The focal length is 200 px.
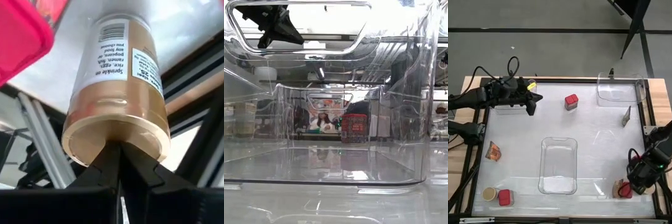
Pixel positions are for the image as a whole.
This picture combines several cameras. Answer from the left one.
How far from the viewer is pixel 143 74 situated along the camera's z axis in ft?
0.360

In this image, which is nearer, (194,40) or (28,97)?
(194,40)

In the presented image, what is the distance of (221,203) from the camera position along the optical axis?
0.036 m

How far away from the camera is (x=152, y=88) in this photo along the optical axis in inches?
4.24

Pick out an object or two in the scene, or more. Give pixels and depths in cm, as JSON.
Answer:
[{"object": "round jar", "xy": [116, 93], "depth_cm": 9.7}]

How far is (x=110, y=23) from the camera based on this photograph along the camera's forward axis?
0.137 meters

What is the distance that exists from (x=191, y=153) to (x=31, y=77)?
6.09 inches

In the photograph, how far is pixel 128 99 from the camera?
0.095 m

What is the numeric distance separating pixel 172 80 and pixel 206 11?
62 millimetres

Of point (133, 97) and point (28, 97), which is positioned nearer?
point (133, 97)

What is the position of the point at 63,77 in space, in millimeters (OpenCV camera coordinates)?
(-47, -33, 192)

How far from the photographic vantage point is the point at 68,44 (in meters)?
0.168

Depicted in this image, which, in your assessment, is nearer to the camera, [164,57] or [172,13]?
[172,13]

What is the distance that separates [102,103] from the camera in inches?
3.70

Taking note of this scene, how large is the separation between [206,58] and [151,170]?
0.138 metres

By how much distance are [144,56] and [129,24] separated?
0.102 feet

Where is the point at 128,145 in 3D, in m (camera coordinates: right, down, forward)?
(0.008, 0.016, 0.095)

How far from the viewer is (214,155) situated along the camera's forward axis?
5.12 inches
